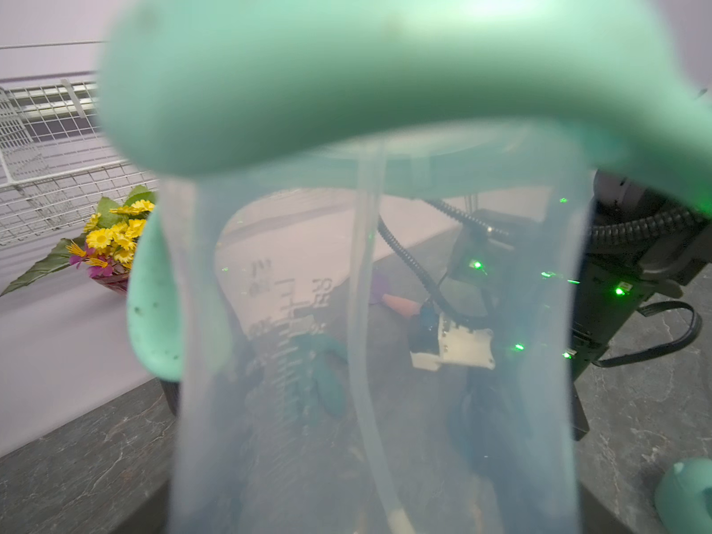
the spot at pixel (51, 379) camera distance (inches): 17.9
depth of the spot at pixel (72, 333) (inches): 17.9
the spot at pixel (106, 20) observed depth (inches): 15.3
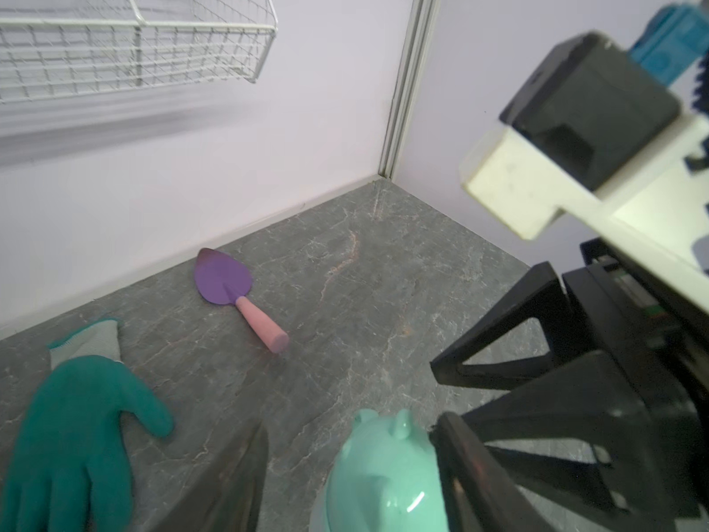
the spot at pixel (144, 276) camera distance (inches): 16.7
depth of the spot at pixel (238, 386) (inches): 13.4
the spot at pixel (282, 506) observed depth (inches): 10.8
